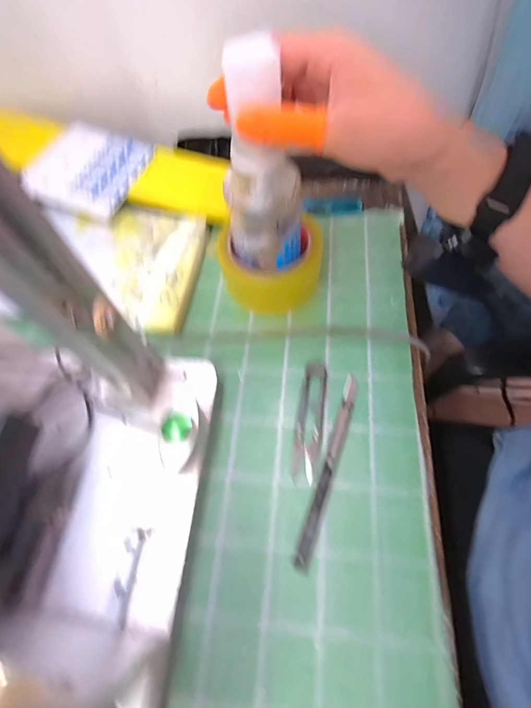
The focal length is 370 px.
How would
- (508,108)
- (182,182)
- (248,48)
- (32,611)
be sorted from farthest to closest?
(182,182), (508,108), (32,611), (248,48)

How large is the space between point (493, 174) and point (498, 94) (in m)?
0.172

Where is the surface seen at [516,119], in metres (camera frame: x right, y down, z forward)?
(0.214, -0.199, 0.317)

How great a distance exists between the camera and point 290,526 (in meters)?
0.284

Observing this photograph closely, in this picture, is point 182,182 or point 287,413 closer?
point 287,413

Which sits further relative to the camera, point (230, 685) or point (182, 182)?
point (182, 182)

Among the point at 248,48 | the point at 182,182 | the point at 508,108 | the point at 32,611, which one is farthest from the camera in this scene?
the point at 182,182

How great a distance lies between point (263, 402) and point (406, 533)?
0.149m

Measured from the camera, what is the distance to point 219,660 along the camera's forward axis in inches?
9.78

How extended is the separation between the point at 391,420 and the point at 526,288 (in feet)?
0.496

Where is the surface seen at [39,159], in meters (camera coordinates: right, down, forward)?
(-0.260, -0.224, 0.428)

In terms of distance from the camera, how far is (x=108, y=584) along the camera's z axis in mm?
248

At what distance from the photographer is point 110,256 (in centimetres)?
39.0

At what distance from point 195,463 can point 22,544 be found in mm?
131

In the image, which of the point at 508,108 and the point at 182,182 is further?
the point at 182,182

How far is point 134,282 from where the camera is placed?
37.9 cm

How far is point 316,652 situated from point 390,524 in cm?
9.8

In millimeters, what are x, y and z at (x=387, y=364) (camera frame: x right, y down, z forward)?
(108, 9, 332)

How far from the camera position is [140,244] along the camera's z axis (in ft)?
1.321

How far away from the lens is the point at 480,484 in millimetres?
373

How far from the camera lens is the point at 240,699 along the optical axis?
0.778 feet

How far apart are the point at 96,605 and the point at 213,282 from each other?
0.293 m

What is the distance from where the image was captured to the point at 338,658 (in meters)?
0.244
